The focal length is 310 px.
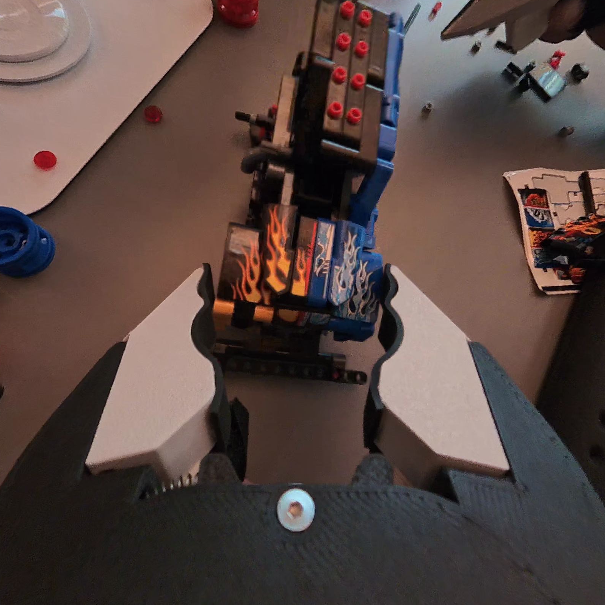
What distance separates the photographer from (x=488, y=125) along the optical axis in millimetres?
261

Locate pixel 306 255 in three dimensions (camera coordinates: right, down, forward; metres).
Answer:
(0.001, -0.018, 0.119)

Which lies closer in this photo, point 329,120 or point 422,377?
point 422,377

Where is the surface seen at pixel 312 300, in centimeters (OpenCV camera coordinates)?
(0.4, -0.1, 11.9)

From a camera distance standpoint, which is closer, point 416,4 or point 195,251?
point 195,251

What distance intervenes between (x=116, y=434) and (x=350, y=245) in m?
0.098

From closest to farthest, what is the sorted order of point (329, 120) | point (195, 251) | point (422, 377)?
point (422, 377) < point (329, 120) < point (195, 251)

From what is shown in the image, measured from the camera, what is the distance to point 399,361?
8.3 cm

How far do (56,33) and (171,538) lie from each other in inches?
10.92

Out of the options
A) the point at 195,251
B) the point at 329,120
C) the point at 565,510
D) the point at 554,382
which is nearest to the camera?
the point at 565,510

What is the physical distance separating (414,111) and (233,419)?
0.870 ft

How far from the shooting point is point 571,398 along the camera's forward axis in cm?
19.5

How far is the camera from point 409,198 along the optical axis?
22.6 centimetres

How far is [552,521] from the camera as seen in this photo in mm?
52

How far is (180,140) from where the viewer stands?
0.649 feet

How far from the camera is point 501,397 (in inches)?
2.89

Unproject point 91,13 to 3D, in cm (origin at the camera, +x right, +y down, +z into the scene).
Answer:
(-14.2, -19.5, 20.1)

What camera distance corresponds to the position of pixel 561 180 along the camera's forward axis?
261 millimetres

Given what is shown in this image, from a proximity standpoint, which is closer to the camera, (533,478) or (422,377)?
(533,478)

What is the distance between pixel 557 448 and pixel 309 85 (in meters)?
0.135

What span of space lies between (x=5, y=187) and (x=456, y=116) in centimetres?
32.0

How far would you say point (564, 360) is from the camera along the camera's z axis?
21.0 centimetres

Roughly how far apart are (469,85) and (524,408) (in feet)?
1.005
